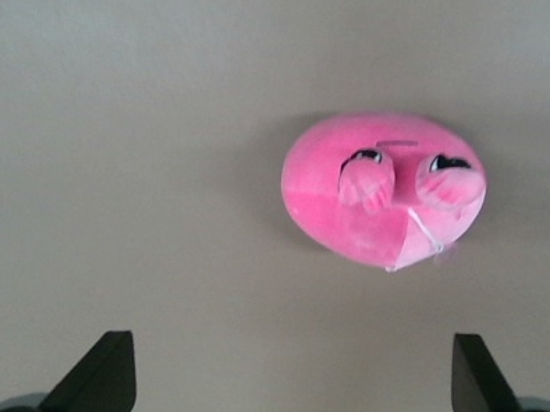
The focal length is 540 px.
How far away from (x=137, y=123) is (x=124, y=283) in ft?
0.590

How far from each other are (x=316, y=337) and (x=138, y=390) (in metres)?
0.216

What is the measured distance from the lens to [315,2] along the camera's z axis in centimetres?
53.7

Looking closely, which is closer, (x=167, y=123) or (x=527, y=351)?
(x=167, y=123)

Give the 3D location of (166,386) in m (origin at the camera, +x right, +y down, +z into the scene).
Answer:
(-0.124, 0.207, 0.657)

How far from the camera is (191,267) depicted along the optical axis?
61.7cm

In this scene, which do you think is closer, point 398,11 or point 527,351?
point 398,11

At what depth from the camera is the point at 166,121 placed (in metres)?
0.576

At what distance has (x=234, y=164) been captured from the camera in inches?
23.02

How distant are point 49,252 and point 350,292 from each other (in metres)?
0.334

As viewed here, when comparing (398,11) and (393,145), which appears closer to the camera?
(393,145)

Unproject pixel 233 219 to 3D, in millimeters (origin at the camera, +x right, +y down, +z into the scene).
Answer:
(-44, 14, 601)

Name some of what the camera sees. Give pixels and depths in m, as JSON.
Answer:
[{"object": "pink toy", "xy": [382, 189], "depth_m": 0.415}]

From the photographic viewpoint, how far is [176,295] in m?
0.627

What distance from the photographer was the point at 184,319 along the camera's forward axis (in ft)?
2.079

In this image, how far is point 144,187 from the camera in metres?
0.596

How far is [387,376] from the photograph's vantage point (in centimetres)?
64.3

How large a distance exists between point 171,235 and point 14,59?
0.797ft
